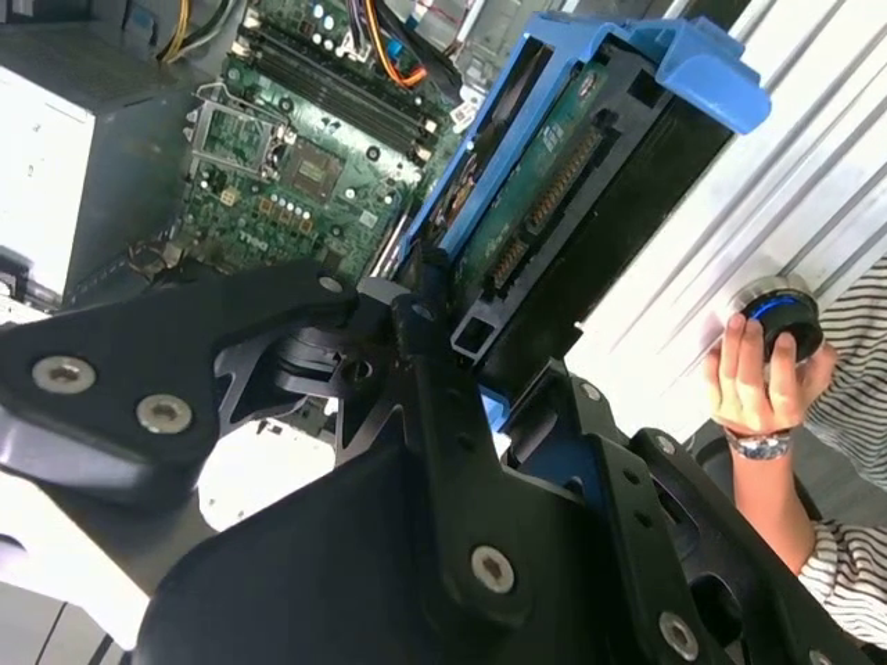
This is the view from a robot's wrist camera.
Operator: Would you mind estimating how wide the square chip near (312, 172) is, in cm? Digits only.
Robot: 4.1
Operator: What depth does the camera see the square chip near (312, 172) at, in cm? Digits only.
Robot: 44.5
